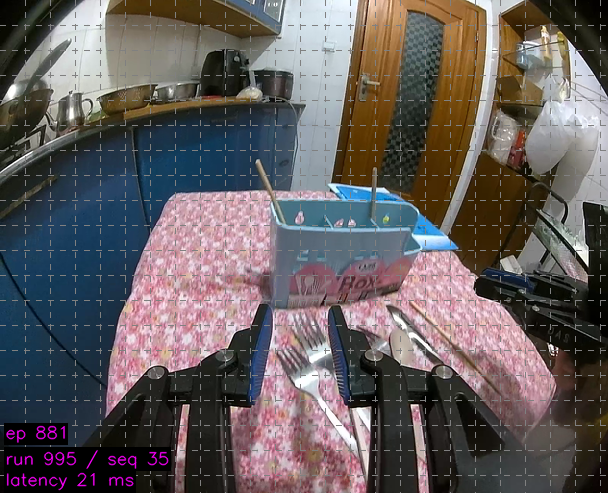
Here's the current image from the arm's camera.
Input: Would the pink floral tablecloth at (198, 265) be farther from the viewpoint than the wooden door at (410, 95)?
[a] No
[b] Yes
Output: a
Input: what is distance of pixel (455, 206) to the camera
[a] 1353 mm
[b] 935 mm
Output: a
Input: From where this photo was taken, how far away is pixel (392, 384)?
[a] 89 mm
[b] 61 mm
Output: b
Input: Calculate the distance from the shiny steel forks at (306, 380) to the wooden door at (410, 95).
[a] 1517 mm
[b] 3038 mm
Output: a
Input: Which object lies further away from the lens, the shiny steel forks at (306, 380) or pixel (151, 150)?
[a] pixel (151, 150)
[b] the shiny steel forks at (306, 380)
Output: a
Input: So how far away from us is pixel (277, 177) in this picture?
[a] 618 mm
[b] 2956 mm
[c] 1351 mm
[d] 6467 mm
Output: c
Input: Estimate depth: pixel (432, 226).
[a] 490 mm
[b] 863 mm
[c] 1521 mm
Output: a
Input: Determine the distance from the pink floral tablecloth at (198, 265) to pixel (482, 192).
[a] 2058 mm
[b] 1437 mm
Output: b
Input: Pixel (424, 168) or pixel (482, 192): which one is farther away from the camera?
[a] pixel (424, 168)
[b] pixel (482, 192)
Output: a
